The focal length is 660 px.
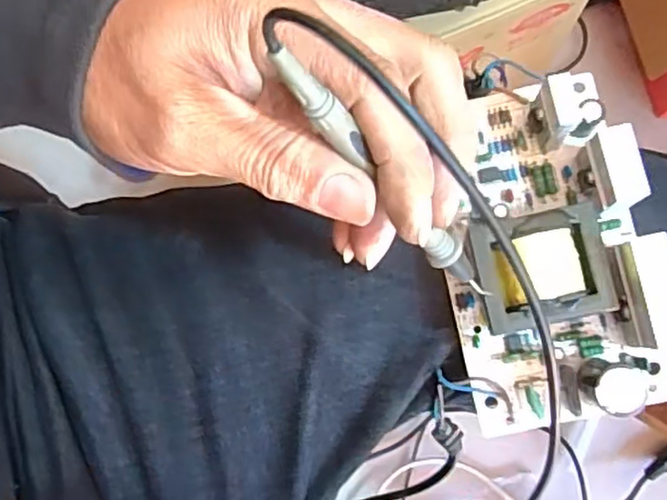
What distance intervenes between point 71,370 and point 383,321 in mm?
157

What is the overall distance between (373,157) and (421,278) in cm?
12.6

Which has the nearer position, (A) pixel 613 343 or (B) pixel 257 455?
(A) pixel 613 343

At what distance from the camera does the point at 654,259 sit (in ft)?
0.848

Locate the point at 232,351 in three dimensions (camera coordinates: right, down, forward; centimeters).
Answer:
(-4.9, 5.0, 32.9)

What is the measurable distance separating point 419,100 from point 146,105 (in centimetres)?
8.6

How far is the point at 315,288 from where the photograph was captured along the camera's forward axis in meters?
0.323

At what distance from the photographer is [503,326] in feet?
0.909

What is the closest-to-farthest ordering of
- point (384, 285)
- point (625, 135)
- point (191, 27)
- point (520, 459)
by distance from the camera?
point (191, 27), point (625, 135), point (384, 285), point (520, 459)

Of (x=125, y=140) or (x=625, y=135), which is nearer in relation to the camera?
(x=125, y=140)

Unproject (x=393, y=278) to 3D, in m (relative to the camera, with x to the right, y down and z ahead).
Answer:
(0.029, 0.014, 0.318)

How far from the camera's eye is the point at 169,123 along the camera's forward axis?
203 mm

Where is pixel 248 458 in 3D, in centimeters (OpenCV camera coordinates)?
(-4.2, 10.4, 33.6)

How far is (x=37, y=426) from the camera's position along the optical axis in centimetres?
32.5

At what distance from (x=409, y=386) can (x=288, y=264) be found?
0.278ft

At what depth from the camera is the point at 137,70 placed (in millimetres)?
206

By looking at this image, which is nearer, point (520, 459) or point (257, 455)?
point (257, 455)

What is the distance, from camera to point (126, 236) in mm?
354

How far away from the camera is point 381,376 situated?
329 millimetres

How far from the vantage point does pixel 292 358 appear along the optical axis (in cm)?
32.7

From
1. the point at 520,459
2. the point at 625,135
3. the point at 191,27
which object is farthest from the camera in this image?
the point at 520,459

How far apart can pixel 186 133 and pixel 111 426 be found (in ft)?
0.635

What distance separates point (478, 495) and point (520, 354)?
47.8 centimetres
